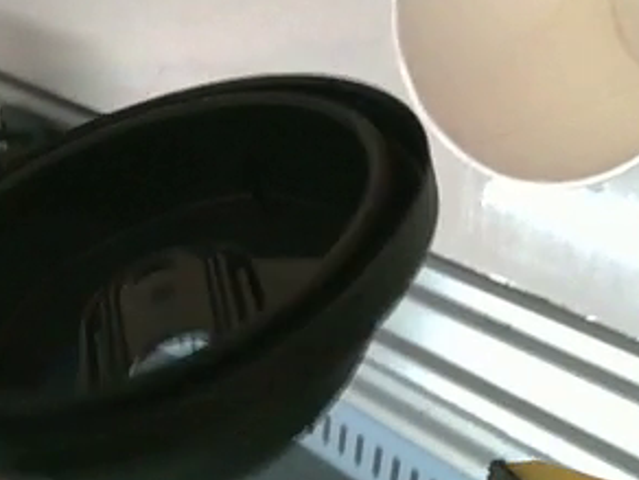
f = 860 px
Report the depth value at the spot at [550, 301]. Roughly 0.354m.
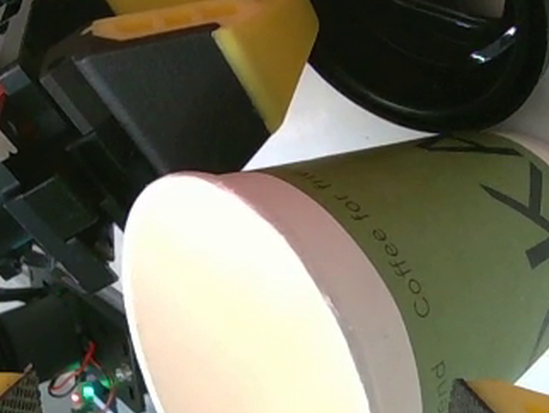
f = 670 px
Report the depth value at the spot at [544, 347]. Roughly 0.167m.
